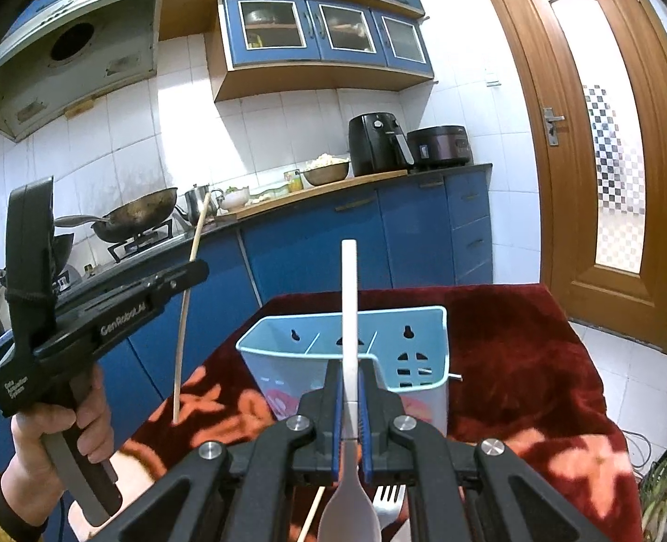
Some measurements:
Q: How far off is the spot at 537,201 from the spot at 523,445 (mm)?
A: I get 1322mm.
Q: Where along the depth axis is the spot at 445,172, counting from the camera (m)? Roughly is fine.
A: It's roughly 1.06m from the lens.
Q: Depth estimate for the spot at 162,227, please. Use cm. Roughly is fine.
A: 83cm from the camera.
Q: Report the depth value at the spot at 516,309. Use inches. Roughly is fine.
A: Looks like 14in.
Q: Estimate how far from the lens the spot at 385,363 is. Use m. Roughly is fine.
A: Maybe 0.27m.
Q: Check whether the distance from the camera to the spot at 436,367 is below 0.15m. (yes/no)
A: no
